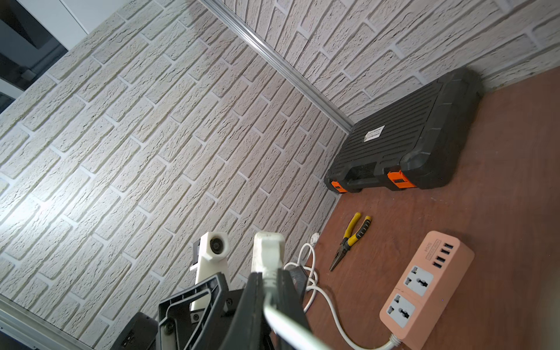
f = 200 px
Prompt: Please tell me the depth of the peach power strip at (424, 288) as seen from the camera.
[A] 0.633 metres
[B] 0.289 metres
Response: B

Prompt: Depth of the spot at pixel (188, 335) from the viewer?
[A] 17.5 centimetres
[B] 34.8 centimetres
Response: A

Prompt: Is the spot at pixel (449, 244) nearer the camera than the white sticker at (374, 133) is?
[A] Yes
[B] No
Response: A

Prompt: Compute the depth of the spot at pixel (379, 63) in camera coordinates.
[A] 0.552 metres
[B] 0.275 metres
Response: A

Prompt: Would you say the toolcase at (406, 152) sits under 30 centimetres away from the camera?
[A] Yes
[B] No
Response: B

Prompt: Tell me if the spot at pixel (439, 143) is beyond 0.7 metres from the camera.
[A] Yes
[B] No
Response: B

